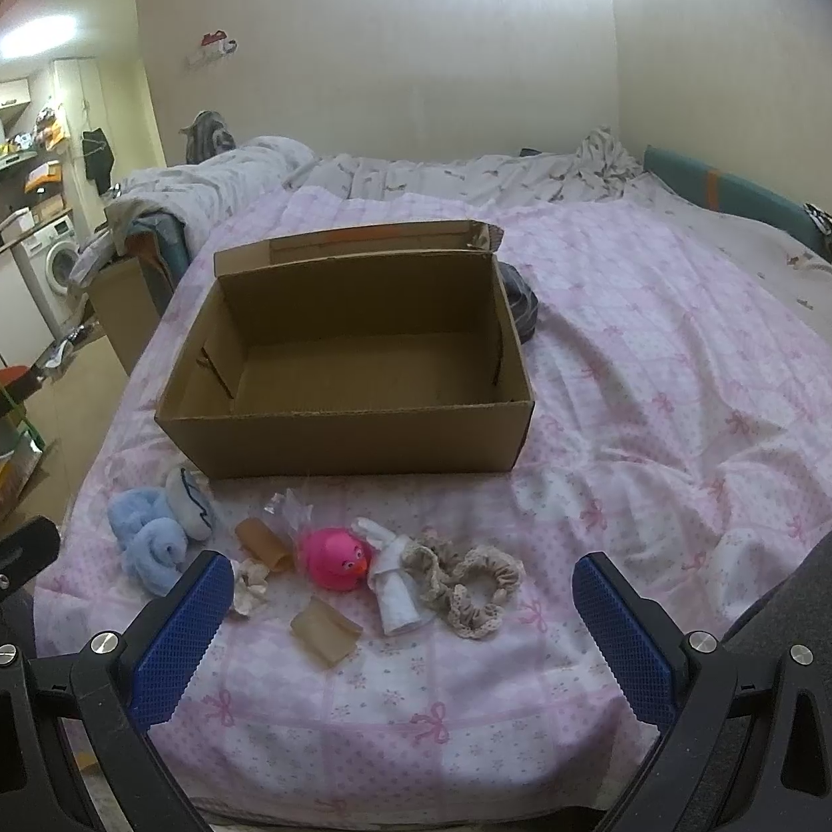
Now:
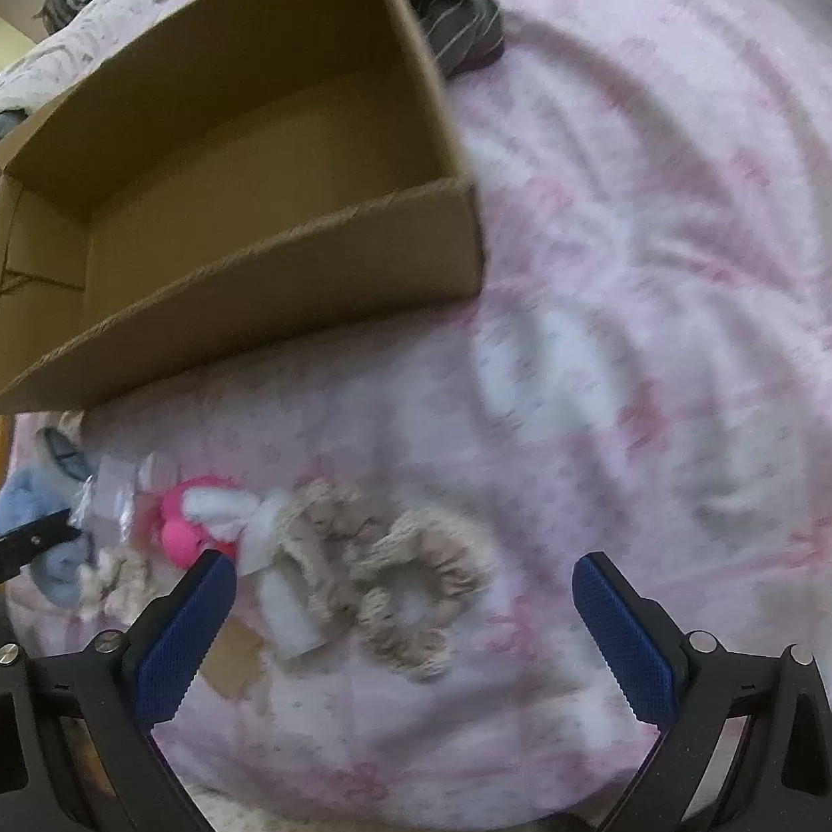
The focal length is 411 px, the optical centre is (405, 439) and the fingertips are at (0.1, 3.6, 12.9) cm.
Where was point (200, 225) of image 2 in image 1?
[347, 394]
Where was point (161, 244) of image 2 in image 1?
[314, 395]
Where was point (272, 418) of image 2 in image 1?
[399, 506]
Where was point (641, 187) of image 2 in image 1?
[600, 421]
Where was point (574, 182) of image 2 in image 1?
[564, 419]
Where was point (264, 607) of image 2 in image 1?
[386, 595]
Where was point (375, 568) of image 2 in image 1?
[464, 568]
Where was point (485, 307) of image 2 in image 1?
[514, 475]
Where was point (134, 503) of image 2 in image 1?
[300, 528]
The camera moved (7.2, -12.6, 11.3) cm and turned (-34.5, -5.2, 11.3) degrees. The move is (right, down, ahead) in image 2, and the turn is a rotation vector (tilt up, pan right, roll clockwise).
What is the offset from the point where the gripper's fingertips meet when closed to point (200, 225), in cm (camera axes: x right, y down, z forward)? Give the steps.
In image 1: (347, 394)
Lens distortion: too large to triangulate
Estimated depth ≈ 20.3 cm
Right of the camera ≈ -12.6 cm
Down from the camera ≈ -13.1 cm
From the fingertips = (right, down, depth) − fingertips = (-12.6, -13.1, 20.3) − (0.1, 3.6, 12.9) = (-12.7, -16.7, 7.4) cm
Would closing now pinch that exact spot? no
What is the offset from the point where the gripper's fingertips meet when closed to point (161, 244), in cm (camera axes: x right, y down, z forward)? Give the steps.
In image 1: (314, 395)
Lens distortion: too large to triangulate
Estimated depth ≈ 21.0 cm
Right of the camera ≈ -15.9 cm
Down from the camera ≈ -12.7 cm
From the fingertips = (right, down, depth) − fingertips = (-15.9, -12.7, 21.0) − (0.1, 3.6, 12.9) = (-16.0, -16.3, 8.1) cm
Would closing now pinch that exact spot? no
